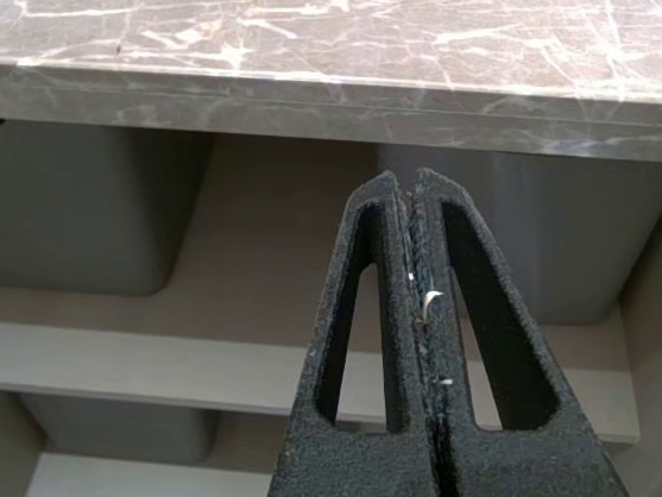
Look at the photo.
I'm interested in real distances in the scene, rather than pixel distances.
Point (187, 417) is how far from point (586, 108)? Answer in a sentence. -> The distance of point (586, 108) from point (187, 417) is about 71.9 cm.
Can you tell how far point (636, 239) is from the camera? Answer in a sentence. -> The distance between the camera and point (636, 239) comes out to 62.1 cm.
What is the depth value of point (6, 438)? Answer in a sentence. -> From where the picture was taken, point (6, 438) is about 95.9 cm away.
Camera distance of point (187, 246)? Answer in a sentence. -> The depth of point (187, 246) is 80.4 cm.
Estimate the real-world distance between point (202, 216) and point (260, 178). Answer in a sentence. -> Point (260, 178) lies at a distance from point (202, 216) of about 8.3 cm.
